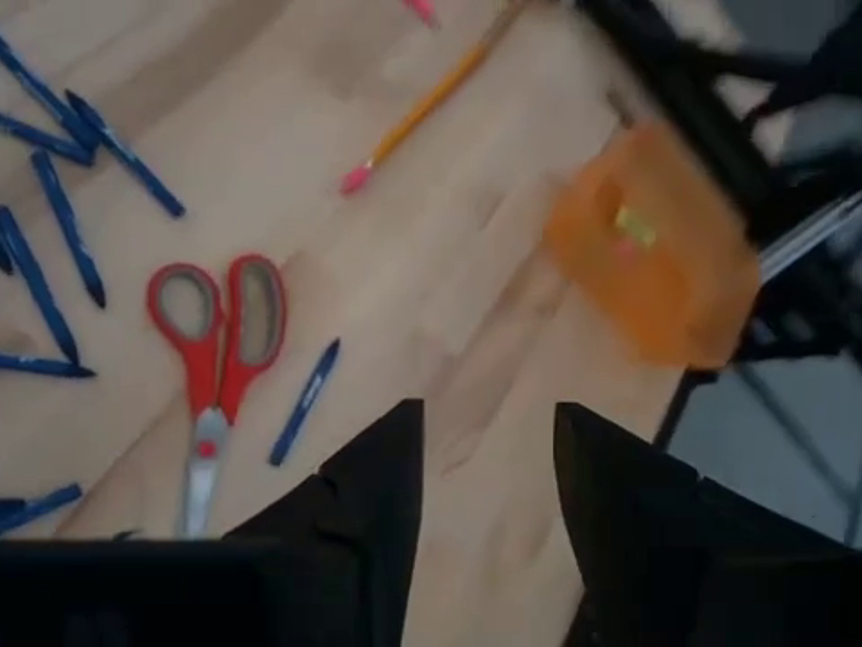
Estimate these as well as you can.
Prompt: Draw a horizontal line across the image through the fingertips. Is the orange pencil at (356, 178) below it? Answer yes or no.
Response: No.

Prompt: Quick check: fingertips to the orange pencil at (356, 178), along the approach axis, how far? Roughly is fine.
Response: The fingertips would come level with the orange pencil at (356, 178) after a forward move of 13 in.

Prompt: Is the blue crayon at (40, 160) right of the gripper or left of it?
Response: In the photo, the blue crayon at (40, 160) is found to the left of the gripper.

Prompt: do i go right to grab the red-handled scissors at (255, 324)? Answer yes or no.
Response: No

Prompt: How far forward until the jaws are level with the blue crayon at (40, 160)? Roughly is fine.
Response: For the fingertips to be even with the blue crayon at (40, 160), the arm must advance 9 in.

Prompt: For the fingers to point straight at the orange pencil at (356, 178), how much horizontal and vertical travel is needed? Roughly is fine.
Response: Centering the claw on the orange pencil at (356, 178) means moving it 3 in left and 1 in up.

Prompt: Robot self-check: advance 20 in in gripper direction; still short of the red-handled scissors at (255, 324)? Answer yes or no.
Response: No

